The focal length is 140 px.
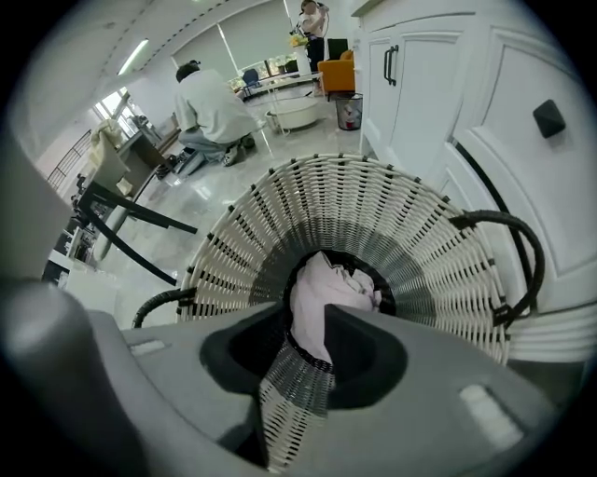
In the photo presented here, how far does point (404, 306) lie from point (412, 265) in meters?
0.139

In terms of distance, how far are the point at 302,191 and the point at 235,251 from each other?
0.523 feet

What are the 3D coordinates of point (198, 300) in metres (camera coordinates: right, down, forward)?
(-0.133, 0.084, 0.147)

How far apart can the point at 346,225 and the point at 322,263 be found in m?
0.151

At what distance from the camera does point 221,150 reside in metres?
0.956

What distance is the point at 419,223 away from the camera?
17.3 centimetres

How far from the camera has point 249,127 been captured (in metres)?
0.876

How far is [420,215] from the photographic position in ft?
0.540

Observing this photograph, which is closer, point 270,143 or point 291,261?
point 291,261

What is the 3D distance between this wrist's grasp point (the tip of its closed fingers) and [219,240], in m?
0.131

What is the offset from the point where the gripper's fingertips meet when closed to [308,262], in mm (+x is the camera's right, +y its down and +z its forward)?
(27, 32, 324)

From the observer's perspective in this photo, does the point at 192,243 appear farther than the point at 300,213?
Yes

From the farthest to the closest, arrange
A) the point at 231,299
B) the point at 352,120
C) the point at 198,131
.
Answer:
the point at 352,120 > the point at 198,131 > the point at 231,299

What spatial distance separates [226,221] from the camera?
17.6 centimetres

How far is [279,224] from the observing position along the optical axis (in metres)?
0.281

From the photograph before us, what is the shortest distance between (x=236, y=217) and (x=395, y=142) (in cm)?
51.8

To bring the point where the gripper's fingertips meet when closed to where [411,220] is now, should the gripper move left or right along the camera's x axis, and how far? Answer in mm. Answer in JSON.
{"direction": "right", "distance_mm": 175}

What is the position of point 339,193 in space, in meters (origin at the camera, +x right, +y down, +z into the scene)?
(0.069, -0.077, 0.250)

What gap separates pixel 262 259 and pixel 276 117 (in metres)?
1.339

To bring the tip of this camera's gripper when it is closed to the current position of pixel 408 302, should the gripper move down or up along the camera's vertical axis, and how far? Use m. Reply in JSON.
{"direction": "down", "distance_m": 0.106}

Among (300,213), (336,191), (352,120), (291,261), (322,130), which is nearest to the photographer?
(336,191)

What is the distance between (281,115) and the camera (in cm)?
98.6

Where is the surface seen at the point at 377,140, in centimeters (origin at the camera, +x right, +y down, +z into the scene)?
(33.0, -41.6, 50.6)

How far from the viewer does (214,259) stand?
6.78 inches

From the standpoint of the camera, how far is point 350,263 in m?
0.425

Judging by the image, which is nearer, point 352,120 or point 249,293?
point 249,293

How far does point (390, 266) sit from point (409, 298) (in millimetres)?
87
